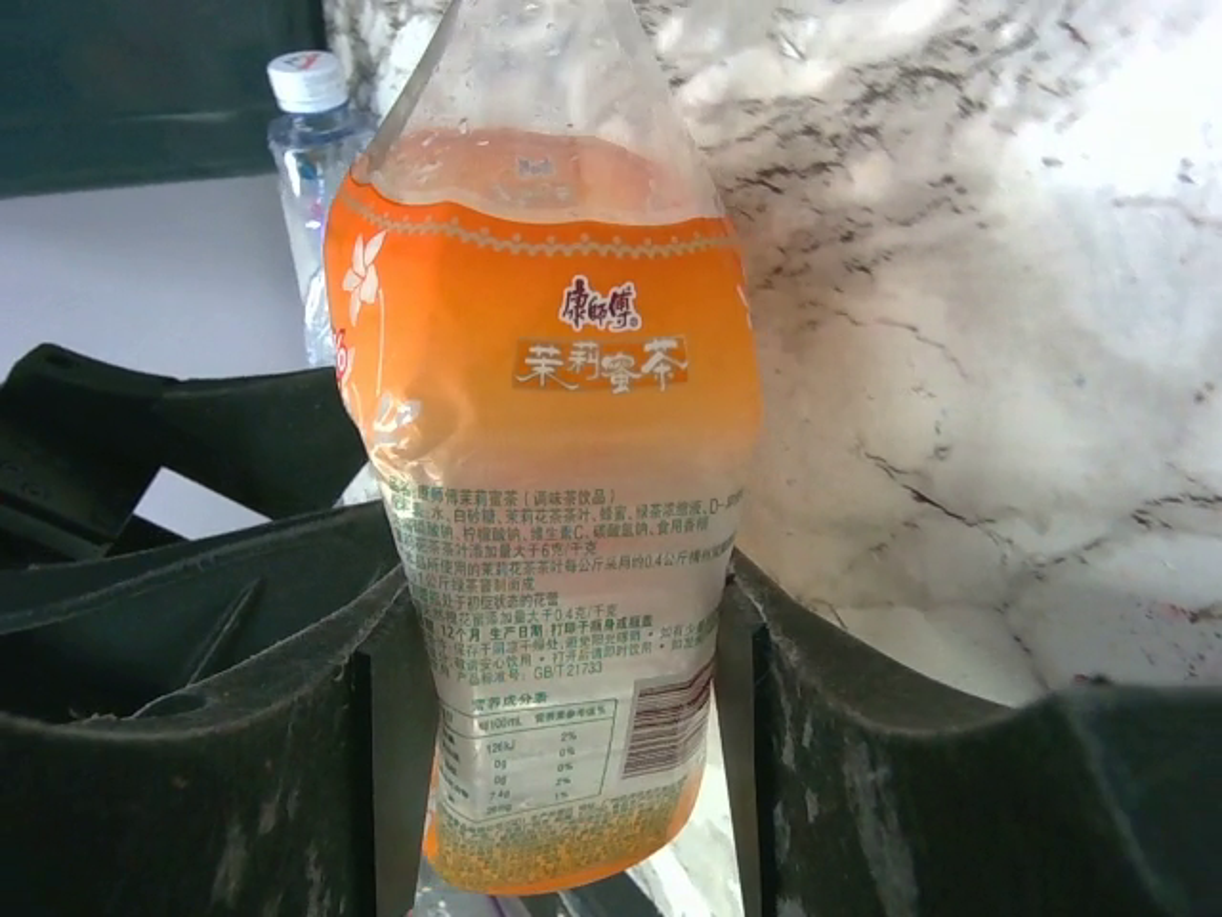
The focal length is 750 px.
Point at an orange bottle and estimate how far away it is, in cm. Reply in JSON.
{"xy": [545, 363], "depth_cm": 10.1}
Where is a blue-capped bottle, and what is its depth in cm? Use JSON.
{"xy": [319, 132], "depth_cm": 35.1}
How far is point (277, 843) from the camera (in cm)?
7.1
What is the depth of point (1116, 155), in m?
0.097
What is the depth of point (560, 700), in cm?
12.3
